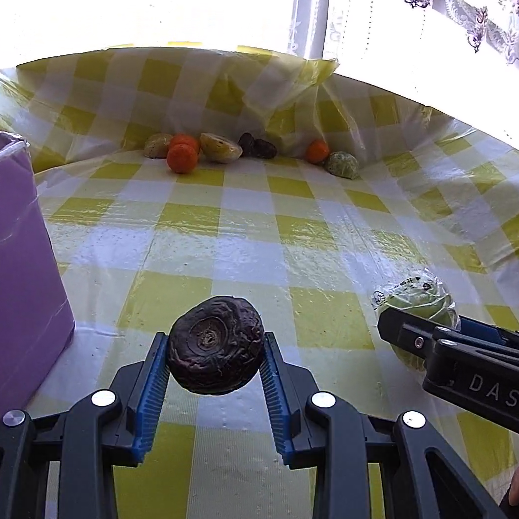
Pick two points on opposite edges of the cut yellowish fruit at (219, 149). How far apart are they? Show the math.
True span ≈ 5.9 cm
Edges: (199, 143), (240, 156)
Apparent span = √((240 - 199)² + (156 - 143)²) = 43 px
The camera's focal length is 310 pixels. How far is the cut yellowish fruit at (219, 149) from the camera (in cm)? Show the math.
Depth = focal length × true span / apparent span = 310 × 5.9 / 43 = 42.5 cm
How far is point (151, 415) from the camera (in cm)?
7.9
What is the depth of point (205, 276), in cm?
23.0
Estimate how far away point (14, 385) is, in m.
0.12
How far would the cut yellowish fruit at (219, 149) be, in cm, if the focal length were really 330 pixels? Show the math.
Depth = focal length × true span / apparent span = 330 × 5.9 / 43 = 45.3 cm
